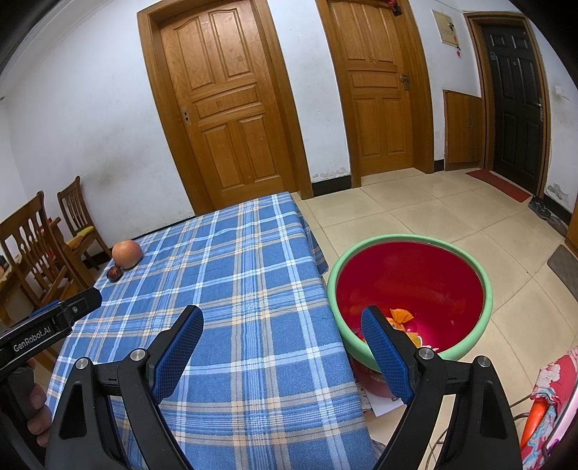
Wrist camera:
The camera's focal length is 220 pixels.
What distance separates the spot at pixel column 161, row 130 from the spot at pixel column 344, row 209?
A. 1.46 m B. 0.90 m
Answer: A
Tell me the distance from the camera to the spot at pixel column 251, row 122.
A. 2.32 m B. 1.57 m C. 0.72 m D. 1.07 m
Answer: B
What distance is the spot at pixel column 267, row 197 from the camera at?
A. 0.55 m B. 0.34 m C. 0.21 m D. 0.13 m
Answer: A
